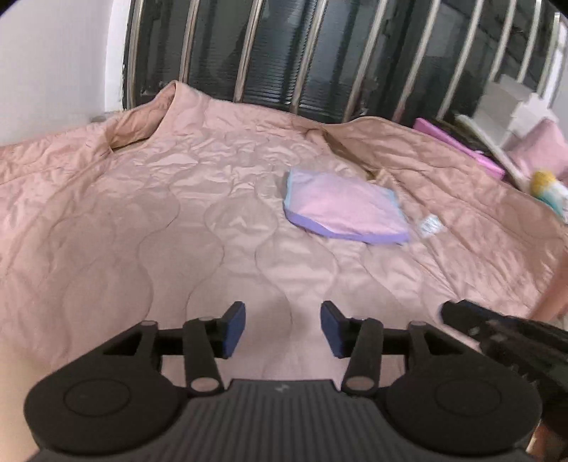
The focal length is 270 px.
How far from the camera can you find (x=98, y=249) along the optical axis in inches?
8.49

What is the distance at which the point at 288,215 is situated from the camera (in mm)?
317

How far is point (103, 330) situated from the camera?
163mm

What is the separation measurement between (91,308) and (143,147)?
31.9cm

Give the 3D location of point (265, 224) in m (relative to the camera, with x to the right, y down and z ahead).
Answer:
(-0.021, -0.019, 0.302)

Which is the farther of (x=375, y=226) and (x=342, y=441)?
(x=375, y=226)

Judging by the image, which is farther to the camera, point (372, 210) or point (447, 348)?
point (372, 210)

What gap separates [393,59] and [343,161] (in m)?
0.384

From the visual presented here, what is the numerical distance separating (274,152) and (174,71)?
0.345 metres

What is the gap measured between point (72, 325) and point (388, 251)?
13.55 inches

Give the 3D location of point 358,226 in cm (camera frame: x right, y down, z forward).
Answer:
(9.0, -1.8, 31.3)

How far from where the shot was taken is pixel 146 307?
0.626 ft

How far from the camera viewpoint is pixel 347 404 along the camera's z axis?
0.169 ft

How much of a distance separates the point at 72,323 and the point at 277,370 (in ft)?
0.560

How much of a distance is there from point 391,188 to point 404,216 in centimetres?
7.2

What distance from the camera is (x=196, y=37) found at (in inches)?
17.44

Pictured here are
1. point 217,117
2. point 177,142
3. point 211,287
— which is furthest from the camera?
point 217,117

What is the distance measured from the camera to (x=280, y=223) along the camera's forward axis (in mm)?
312

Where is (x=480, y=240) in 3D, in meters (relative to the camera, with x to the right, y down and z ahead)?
(0.331, -0.002, 0.357)

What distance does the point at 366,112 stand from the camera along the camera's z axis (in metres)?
0.631

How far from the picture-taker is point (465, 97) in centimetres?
53.0

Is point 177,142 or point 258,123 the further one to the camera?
point 258,123

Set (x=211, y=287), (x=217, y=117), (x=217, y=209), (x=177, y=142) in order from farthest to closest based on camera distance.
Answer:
(x=217, y=117) > (x=177, y=142) > (x=217, y=209) > (x=211, y=287)
